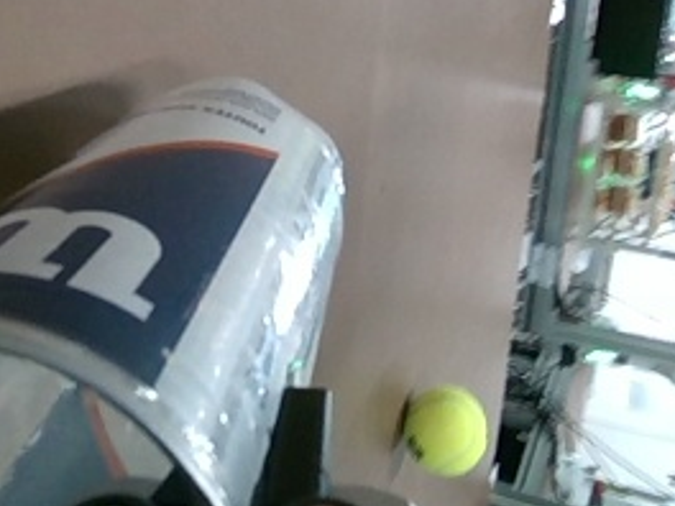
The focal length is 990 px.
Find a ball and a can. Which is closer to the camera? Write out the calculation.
Ball: at (443, 430), depth ≈ 75.7 cm
Can: at (108, 338), depth ≈ 13.3 cm
Comparison: 13.3 < 75.7
Closer: can
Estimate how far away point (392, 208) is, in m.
0.63
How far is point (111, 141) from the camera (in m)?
0.22
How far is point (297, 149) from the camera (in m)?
0.25
